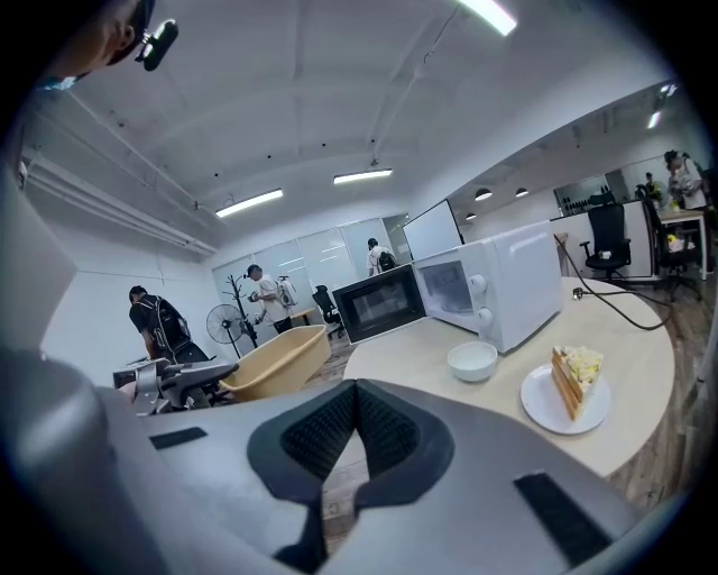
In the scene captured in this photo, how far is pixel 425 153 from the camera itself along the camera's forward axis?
3.10 metres

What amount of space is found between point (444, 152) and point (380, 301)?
3964 millimetres

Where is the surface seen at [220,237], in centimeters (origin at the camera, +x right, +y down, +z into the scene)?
(-338.8, -134.4, 334.8)

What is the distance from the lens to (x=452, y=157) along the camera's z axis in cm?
264.2

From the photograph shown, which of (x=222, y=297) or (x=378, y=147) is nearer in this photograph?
(x=378, y=147)

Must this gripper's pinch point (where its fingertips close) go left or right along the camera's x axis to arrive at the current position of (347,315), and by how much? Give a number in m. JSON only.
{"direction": "left", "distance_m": 0.043}

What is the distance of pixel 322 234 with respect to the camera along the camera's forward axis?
3987 mm

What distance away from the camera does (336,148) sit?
9.321ft

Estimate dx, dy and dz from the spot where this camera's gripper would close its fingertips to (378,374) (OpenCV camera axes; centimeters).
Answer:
(5.9, 17.0, 32.8)

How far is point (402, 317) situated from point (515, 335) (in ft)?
1.46

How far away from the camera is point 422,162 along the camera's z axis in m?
3.32

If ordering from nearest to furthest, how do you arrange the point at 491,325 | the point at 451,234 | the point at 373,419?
the point at 373,419 < the point at 491,325 < the point at 451,234

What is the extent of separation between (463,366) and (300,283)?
3909mm

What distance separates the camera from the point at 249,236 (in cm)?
354.0

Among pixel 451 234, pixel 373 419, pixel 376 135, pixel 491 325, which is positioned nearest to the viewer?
pixel 373 419

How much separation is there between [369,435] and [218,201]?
459.0 cm

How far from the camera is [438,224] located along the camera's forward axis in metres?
2.49

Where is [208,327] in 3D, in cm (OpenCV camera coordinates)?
(-311.3, 71.5, 277.0)

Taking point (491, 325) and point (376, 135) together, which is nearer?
point (491, 325)

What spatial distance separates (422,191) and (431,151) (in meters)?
1.00

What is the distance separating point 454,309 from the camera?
53.5 cm

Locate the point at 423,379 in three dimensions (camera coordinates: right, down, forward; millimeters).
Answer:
(146, 197, 348)

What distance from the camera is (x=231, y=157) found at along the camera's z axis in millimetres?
2087

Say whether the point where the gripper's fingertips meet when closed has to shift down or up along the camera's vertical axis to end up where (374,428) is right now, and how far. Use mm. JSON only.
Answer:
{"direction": "down", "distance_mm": 24}

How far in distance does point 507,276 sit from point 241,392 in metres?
0.46

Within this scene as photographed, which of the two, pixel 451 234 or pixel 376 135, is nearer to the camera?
pixel 451 234

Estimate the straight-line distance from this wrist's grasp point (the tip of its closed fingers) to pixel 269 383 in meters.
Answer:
0.13
